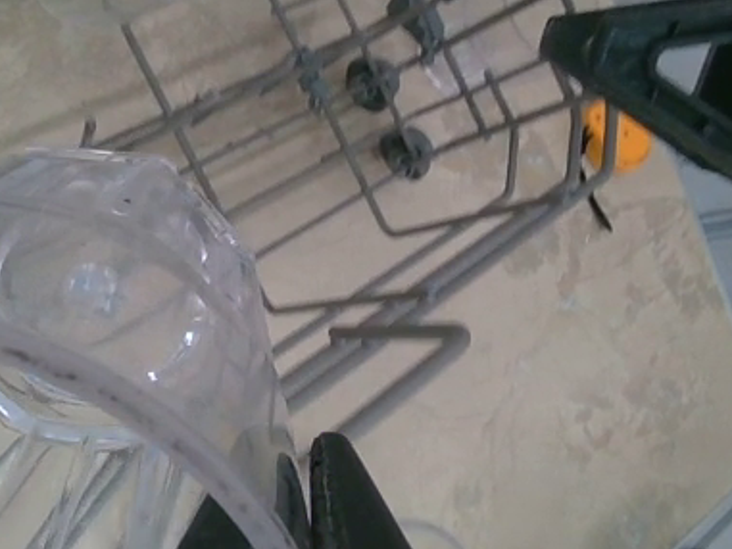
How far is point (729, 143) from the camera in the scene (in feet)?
0.62

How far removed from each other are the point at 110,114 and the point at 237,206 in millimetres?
85

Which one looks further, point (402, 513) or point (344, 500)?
point (402, 513)

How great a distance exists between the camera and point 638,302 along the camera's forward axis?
600 millimetres

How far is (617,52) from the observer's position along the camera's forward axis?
18.3 cm

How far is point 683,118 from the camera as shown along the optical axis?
0.610 ft

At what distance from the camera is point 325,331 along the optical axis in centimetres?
43.7

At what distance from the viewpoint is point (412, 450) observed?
464mm

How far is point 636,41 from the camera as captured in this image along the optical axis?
0.18 m

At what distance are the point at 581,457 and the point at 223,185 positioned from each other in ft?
1.03

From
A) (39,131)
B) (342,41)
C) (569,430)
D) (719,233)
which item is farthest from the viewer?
(719,233)

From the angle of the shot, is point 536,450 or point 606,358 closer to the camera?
point 536,450

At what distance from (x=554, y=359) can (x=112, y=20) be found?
36.5 cm

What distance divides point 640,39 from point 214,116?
276 millimetres

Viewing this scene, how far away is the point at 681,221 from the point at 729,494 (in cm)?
21.6

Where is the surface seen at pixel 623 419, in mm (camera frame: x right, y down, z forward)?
(183, 103, 574)

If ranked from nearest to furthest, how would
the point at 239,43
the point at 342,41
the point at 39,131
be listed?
the point at 39,131 → the point at 239,43 → the point at 342,41

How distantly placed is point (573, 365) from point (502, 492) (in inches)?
4.22

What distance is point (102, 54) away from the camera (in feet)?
1.24

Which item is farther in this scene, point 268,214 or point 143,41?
point 268,214

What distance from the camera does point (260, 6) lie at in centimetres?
43.5

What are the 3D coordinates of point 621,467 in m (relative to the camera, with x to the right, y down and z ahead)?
(0.179, 0.135, 0.566)

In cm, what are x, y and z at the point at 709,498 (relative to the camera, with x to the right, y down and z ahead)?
(26.0, 16.9, 61.9)
